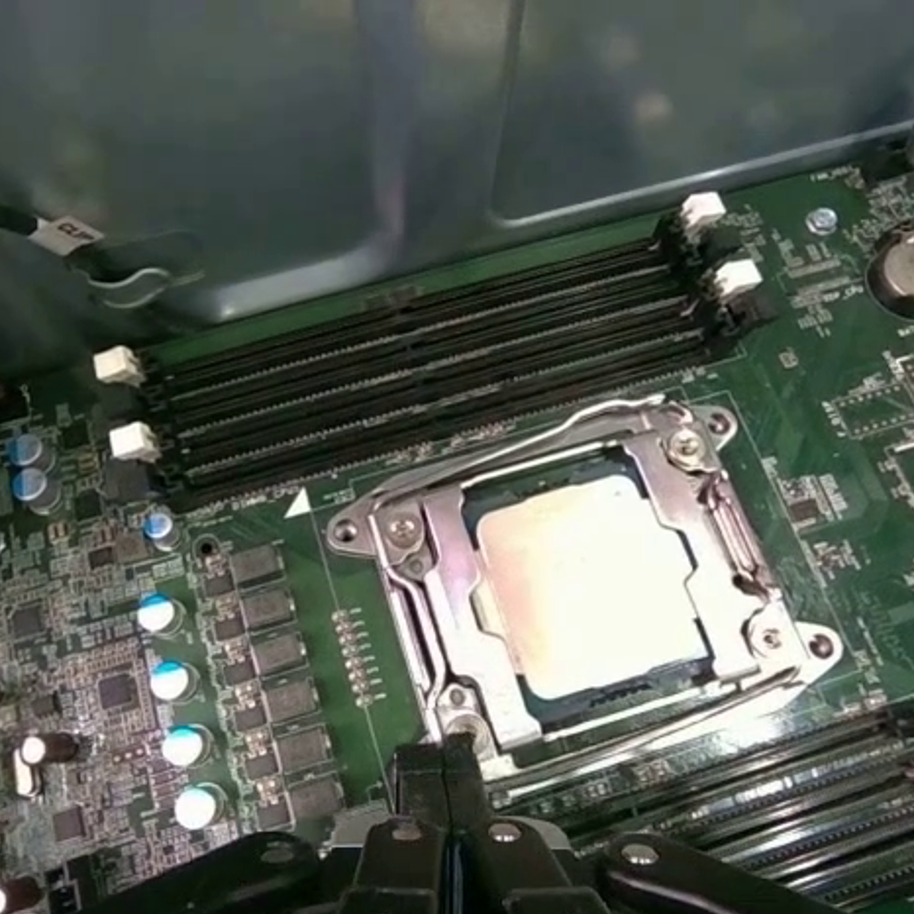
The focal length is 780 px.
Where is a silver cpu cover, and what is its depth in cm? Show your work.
Pixel: (622, 573)
Endpoints: (404, 655), (752, 534)
Apparent span = √((752 - 404)² + (655 - 534)²) = 368 px
Actual span ≈ 8.3 cm
Distance from the camera = focal length · actual span / apparent span = 780 · 8.3 / 368 = 17.6 cm
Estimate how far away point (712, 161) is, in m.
0.20
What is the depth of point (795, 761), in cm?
16.3
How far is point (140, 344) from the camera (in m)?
0.20
